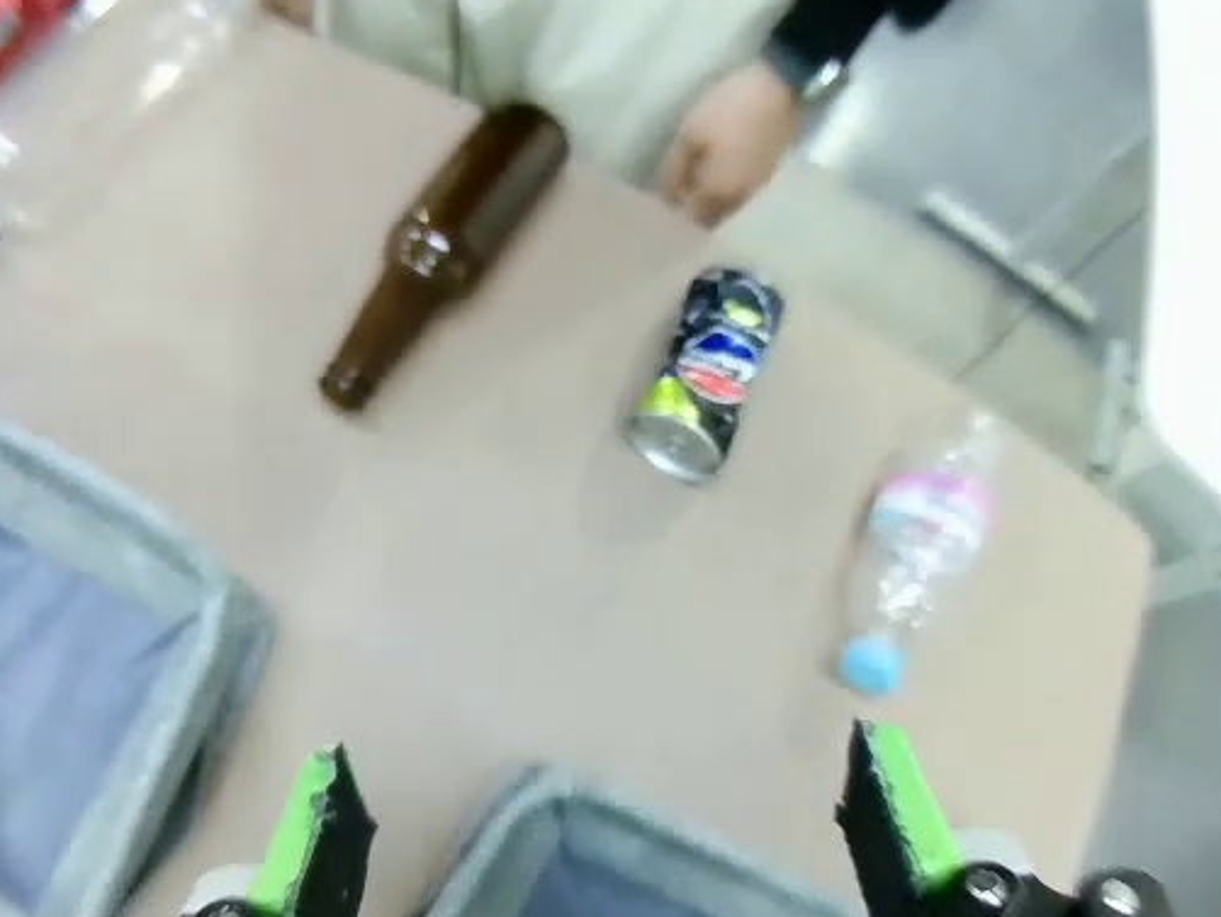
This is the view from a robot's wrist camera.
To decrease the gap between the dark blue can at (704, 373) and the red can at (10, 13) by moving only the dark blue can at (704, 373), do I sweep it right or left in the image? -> left
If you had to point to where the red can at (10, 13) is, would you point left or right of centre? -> left
